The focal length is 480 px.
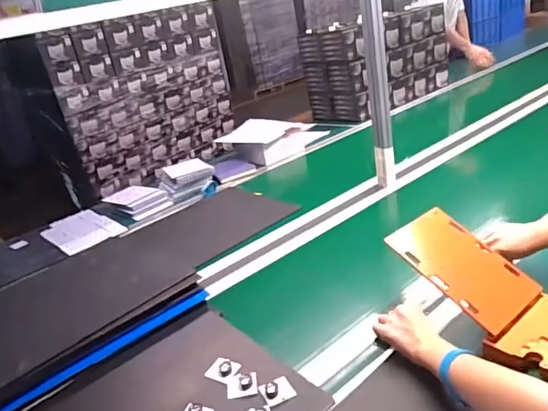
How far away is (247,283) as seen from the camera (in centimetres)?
107.1

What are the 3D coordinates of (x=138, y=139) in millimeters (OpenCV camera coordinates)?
(-701, -344, 2484)

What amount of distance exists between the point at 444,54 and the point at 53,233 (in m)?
1.812

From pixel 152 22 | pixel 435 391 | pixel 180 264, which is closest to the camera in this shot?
pixel 435 391

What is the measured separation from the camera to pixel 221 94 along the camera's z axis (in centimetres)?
267.9

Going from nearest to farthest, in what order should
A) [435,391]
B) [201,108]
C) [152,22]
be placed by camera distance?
[435,391] → [152,22] → [201,108]

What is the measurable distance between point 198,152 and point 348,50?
1104 mm

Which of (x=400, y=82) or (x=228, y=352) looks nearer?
(x=228, y=352)

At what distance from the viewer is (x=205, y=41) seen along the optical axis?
8.215 feet

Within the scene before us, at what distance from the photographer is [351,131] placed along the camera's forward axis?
6.357 ft

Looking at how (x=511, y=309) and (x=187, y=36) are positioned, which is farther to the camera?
(x=187, y=36)

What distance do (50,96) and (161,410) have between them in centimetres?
199.9

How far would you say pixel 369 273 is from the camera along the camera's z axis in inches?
53.14

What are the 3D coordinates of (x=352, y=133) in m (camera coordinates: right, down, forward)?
(0.318, -0.290, 1.936)

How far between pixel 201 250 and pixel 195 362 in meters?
0.515

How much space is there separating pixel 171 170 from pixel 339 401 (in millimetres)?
1065

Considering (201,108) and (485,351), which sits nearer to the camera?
(485,351)

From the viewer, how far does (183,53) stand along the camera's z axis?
2436 mm

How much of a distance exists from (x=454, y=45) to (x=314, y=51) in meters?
0.870

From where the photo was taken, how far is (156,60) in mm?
2369

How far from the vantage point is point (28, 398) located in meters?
0.773

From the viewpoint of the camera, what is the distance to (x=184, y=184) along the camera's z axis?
62.33 inches

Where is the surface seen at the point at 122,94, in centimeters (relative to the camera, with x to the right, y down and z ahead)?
(-73.1, -53.6, 231.1)
